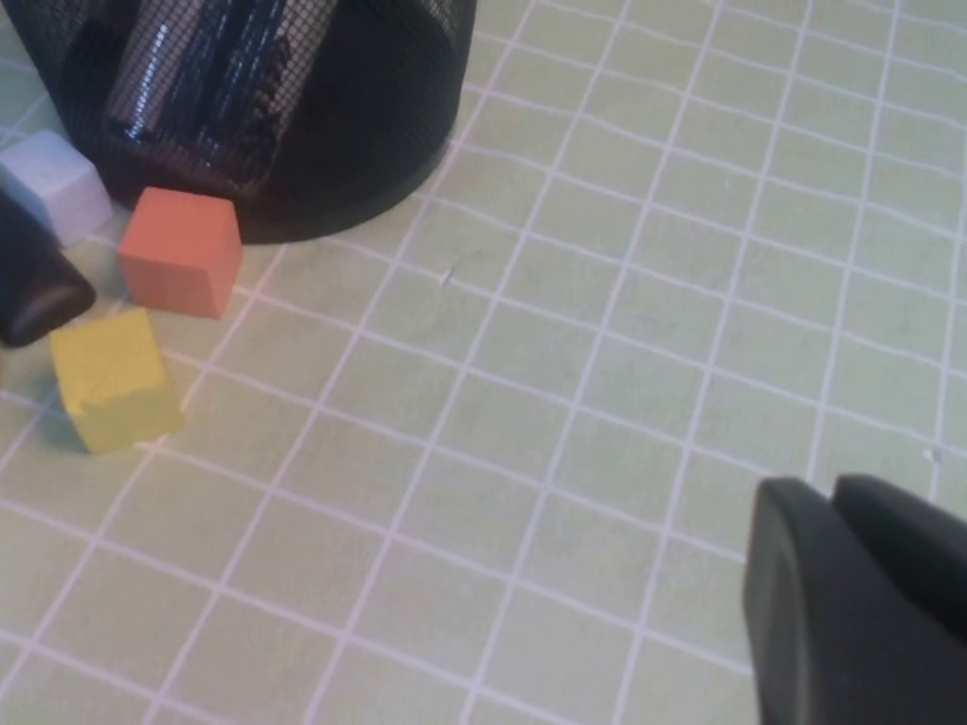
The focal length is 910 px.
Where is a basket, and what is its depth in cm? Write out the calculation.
Location: (307, 112)
Edge pixels: (62, 121), (454, 121)
Size in the image = 454 - 62 = 392 px
True size ≈ 16.8 cm
Distance from the camera = focal length * true size / size in the image = 910 * 16.8 / 392 = 39.0 cm
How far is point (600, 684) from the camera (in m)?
0.312
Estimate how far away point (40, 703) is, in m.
0.293
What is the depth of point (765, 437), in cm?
37.1
